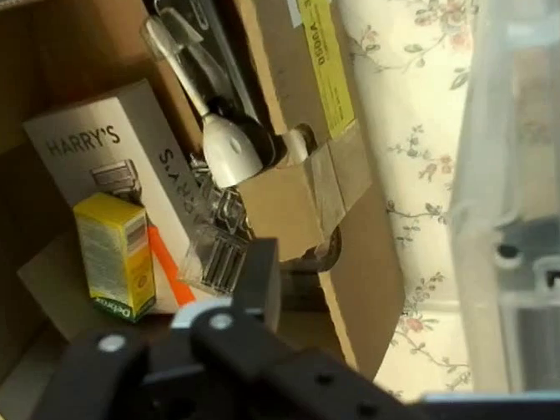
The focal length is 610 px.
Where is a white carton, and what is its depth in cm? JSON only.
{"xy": [103, 139], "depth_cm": 41.7}
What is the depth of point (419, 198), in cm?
44.8
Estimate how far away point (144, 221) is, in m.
0.434
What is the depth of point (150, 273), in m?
0.454
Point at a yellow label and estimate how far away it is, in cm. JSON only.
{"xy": [314, 6], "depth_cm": 35.9}
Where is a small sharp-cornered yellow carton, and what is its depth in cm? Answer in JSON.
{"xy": [110, 219], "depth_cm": 41.9}
